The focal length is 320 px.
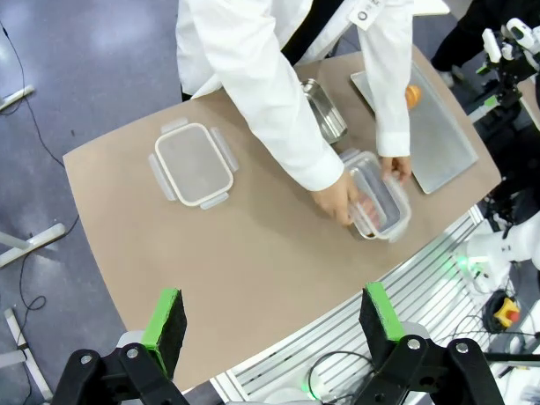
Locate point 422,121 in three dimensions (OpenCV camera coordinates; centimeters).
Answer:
(47.0, -25.3, 89.1)

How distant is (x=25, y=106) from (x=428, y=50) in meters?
3.113

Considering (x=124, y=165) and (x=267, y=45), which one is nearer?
(x=267, y=45)

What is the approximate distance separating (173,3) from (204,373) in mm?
2331

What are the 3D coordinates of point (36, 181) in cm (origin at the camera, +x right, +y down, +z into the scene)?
(-126.8, -11.5, 141.0)

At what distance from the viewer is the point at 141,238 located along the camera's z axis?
636 millimetres

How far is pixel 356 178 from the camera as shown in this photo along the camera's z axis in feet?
2.544

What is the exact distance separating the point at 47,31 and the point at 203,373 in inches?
96.12

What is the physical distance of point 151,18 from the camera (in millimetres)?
1858

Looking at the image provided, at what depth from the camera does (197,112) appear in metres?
0.745

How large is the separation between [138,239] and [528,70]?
910 millimetres

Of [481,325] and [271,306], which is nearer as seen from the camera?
[271,306]

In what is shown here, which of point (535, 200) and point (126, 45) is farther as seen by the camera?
point (535, 200)

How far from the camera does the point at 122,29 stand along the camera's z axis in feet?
5.869

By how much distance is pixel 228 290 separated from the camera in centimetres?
64.2

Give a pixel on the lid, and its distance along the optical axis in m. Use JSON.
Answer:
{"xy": [195, 164], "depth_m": 0.703}

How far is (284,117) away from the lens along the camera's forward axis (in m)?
0.513

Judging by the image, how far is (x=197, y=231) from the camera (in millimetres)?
665
